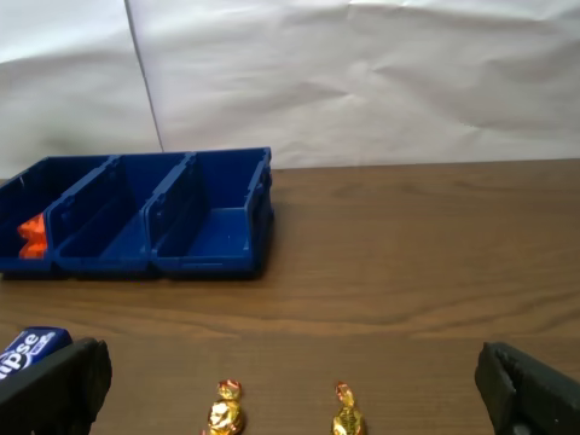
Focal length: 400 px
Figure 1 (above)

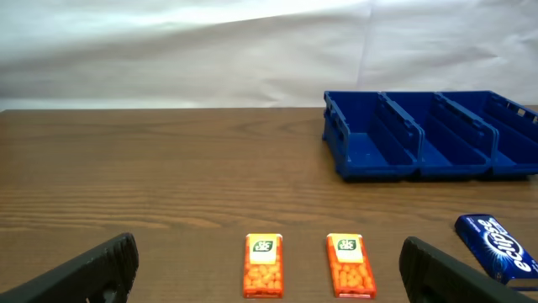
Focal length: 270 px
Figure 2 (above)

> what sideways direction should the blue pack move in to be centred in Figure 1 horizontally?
right
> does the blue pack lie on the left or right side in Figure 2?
right
